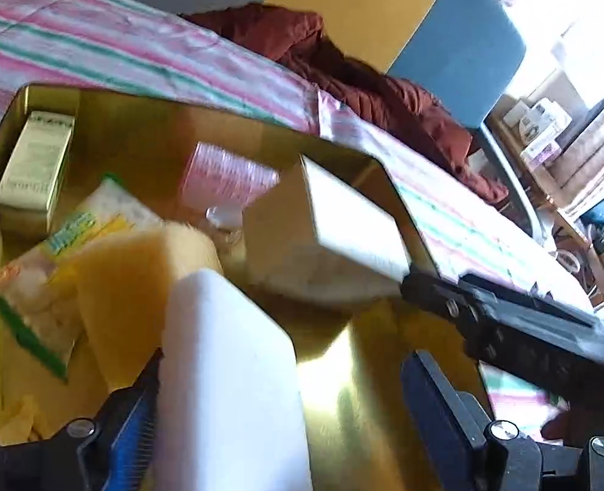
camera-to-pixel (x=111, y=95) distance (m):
0.191
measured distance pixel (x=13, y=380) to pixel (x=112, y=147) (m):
0.159
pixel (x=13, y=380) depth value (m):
0.124
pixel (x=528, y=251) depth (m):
0.607
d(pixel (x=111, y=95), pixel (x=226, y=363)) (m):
0.180
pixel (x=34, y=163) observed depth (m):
0.156
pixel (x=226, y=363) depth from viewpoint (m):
0.101
